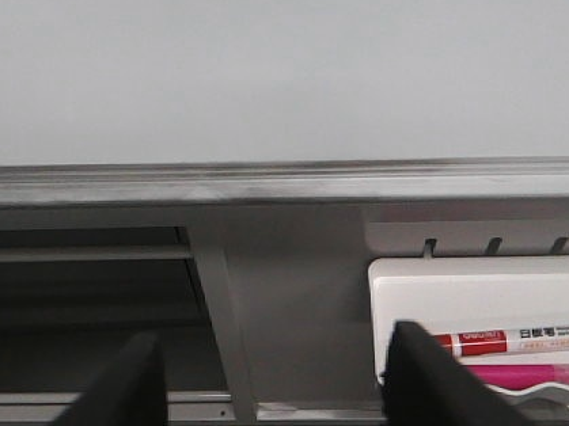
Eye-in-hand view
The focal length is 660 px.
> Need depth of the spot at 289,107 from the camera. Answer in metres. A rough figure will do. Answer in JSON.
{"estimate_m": 0.29}
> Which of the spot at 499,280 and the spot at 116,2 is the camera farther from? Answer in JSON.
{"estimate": "spot at 499,280"}
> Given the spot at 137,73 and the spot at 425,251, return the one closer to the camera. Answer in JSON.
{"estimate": "spot at 137,73"}
